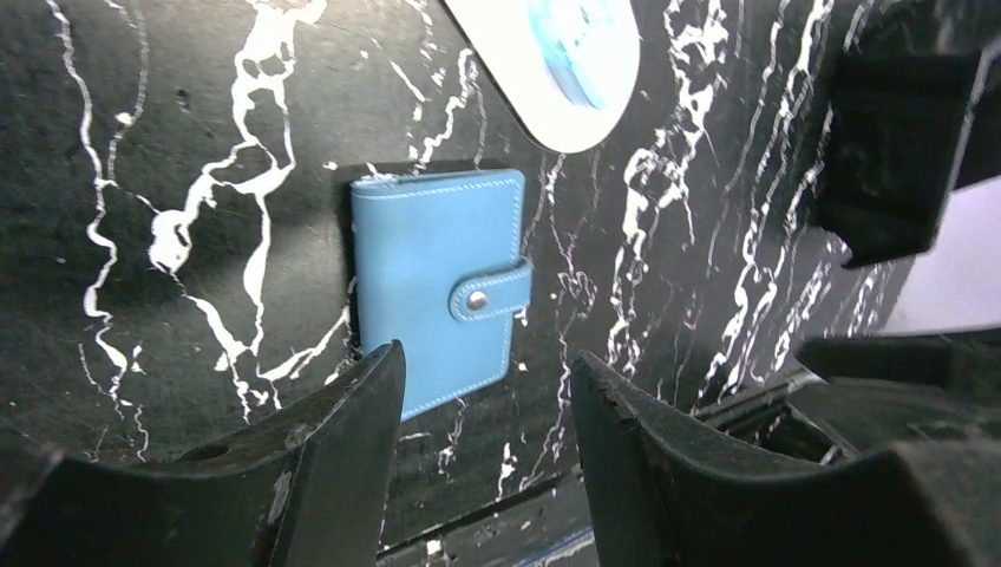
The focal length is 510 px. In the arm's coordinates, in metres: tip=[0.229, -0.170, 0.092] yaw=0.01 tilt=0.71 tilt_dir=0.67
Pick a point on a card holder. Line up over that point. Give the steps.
Card holder: pixel (443, 268)
Going straight down, the gripper lands at: (393, 274)
Gap right in the picture ≈ 0.021 m
Gap up in the picture ≈ -0.003 m
Picture right, in the arm's axes = (cos(yaw), sin(yaw)) = (cos(0.01), sin(0.01)) = (1.000, 0.010)
Picture up, in the arm's axes = (-sin(yaw), cos(yaw)) = (-0.010, 1.000)
Move = gap right * picture right + gap up * picture up = 0.021 * (1.000, 0.010) + (-0.003) * (-0.010, 1.000) = (0.021, -0.003) m
Target = tip + move = (0.229, -0.170) + (0.021, -0.003) = (0.250, -0.173) m
Distance to move = sqrt(0.021^2 + (-0.003)^2) = 0.021 m
Lined up to begin with (within 0.02 m)? 0.021 >= 0.02, so no
